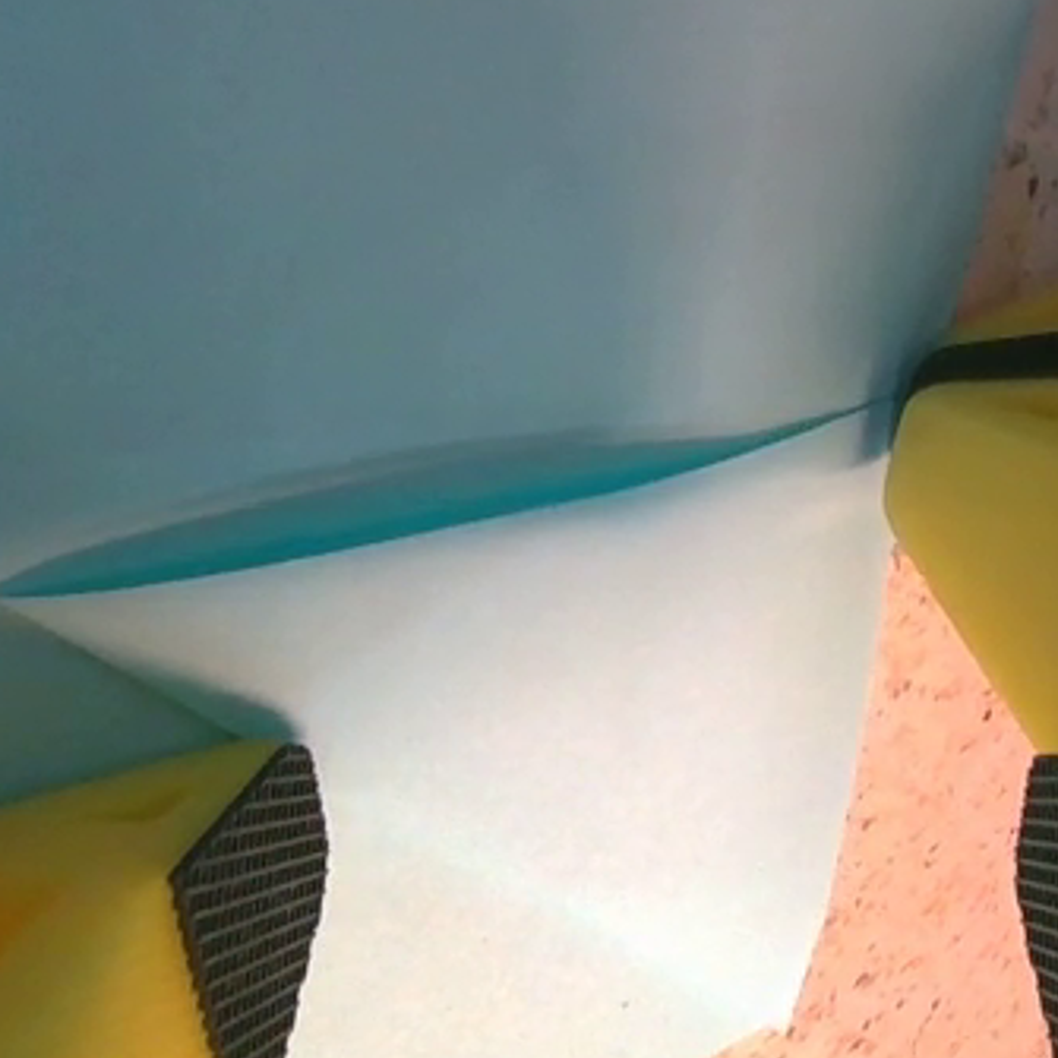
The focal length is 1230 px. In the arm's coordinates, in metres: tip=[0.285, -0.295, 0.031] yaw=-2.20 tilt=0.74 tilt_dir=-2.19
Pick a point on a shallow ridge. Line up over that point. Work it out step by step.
Shallow ridge: pixel (434, 497)
Where the gripper would land: (510, 667)
Error right in the image ≈ -0.006 m
Error up in the image ≈ 0.020 m
Image right, in the arm's axes = (cos(yaw), sin(yaw)) = (cos(-2.20), sin(-2.20)) = (-0.589, -0.808)
Image up, in the arm's axes = (-sin(yaw), cos(yaw)) = (0.808, -0.589)
Move = error right × image right + error up × image up = -0.006 × (-0.589, -0.808) + 0.020 × (0.808, -0.589) = (0.020, -0.007) m
Target = tip + move = (0.285, -0.295) + (0.020, -0.007) = (0.305, -0.302) m
Distance to move = √(0.020² + (-0.007)²) = 0.021 m
Lined up before moving (within 0.02 m)? 0.021 ≥ 0.02, so no
